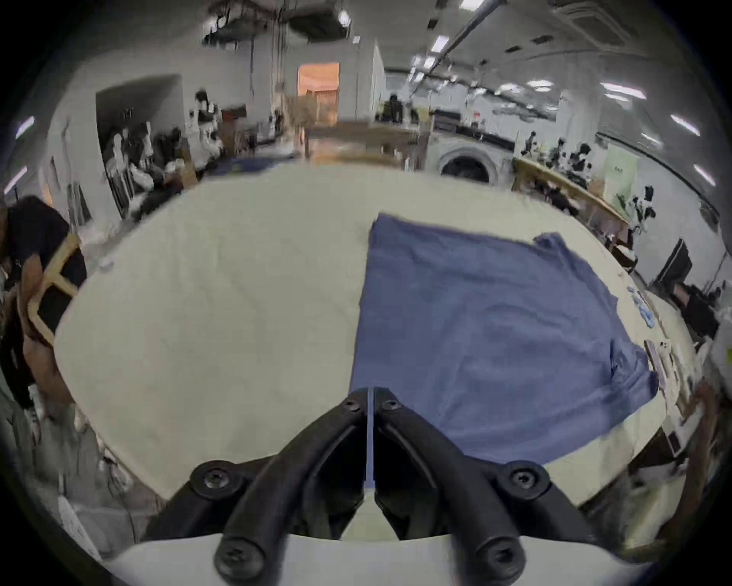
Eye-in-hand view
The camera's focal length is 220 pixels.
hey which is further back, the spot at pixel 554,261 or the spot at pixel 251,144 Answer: The spot at pixel 251,144.
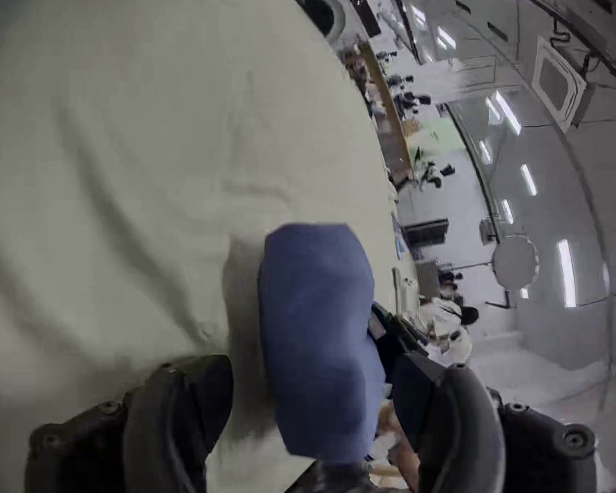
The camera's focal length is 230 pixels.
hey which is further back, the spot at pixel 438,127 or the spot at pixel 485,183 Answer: The spot at pixel 485,183.
